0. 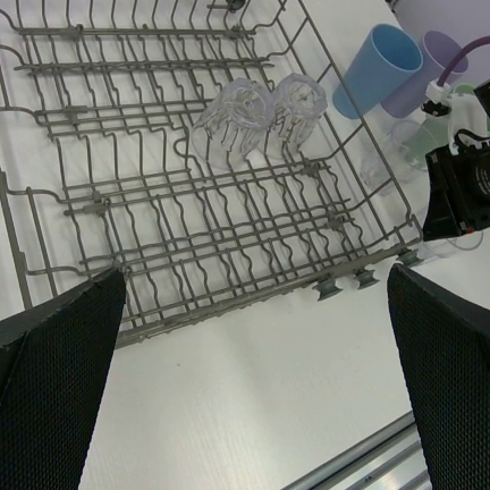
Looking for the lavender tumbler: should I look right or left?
right

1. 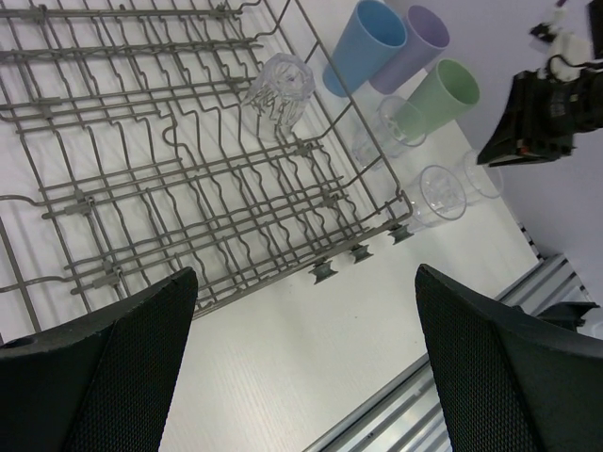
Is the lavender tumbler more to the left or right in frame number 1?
right

